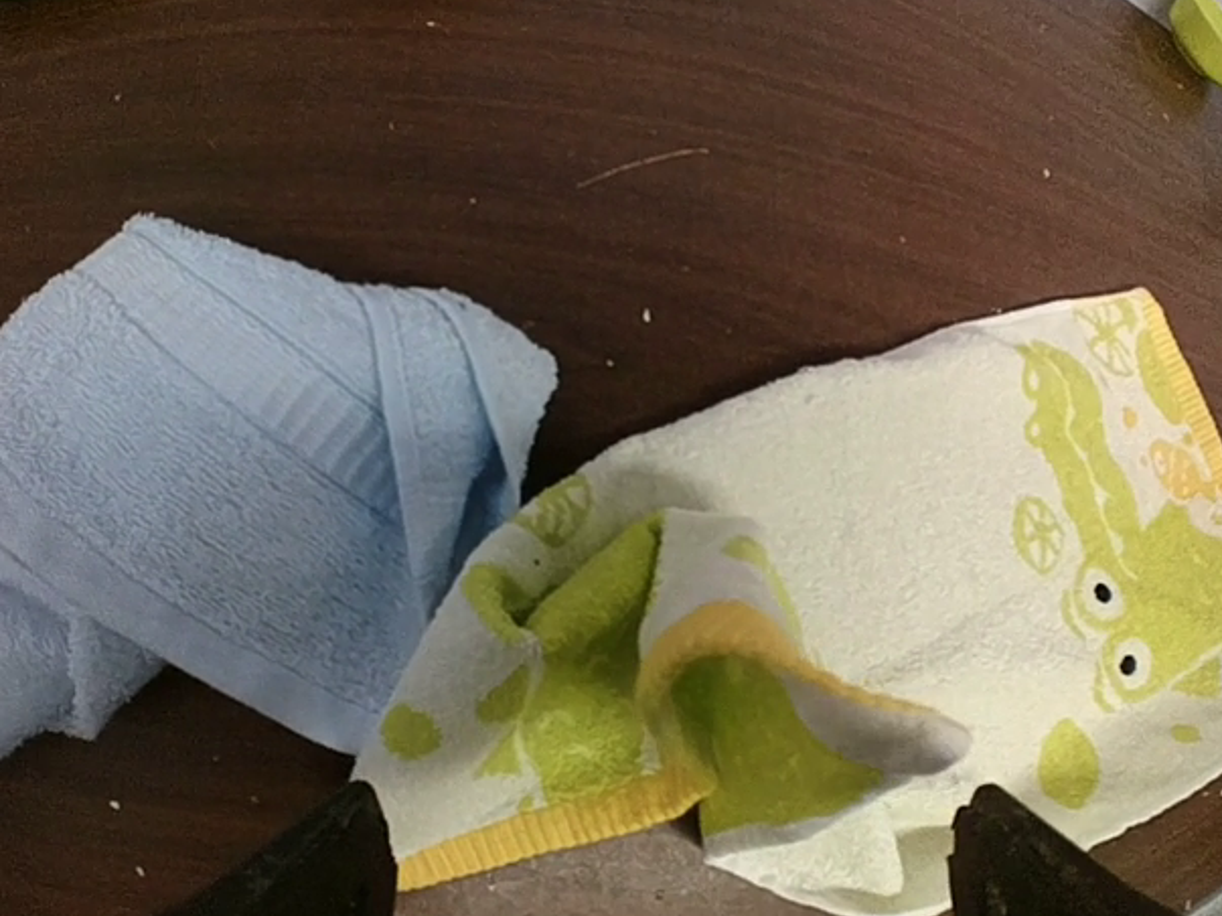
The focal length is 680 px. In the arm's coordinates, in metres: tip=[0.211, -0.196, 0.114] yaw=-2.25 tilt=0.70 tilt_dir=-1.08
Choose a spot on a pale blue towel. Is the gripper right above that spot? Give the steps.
Pale blue towel: pixel (258, 454)
Going straight down, the gripper lands at: (567, 734)
Gap right in the picture ≈ -0.082 m
Gap up in the picture ≈ 0.067 m
Picture right, in the arm's axes = (cos(yaw), sin(yaw)) = (cos(-2.25), sin(-2.25)) = (-0.628, -0.778)
Picture up, in the arm's axes = (-sin(yaw), cos(yaw)) = (0.778, -0.628)
Move = gap right × picture right + gap up × picture up = -0.082 × (-0.628, -0.778) + 0.067 × (0.778, -0.628) = (0.104, 0.022) m
Goal = tip + move = (0.211, -0.196) + (0.104, 0.022) = (0.315, -0.174) m
Distance to move = √(0.104² + 0.022²) = 0.106 m
Lined up (within 0.02 m)? 0.106 ≥ 0.02, so no
